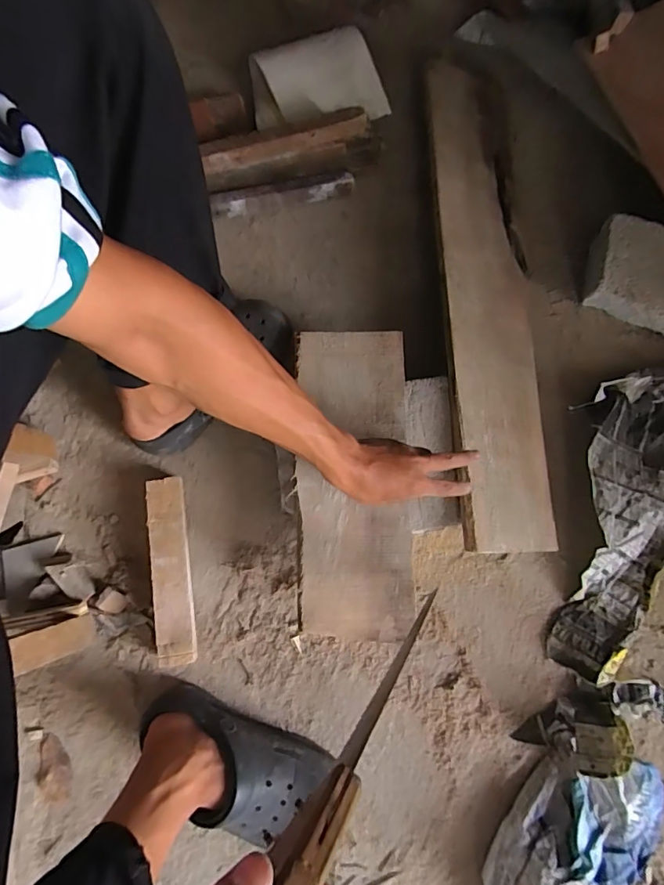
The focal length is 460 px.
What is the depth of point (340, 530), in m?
0.581
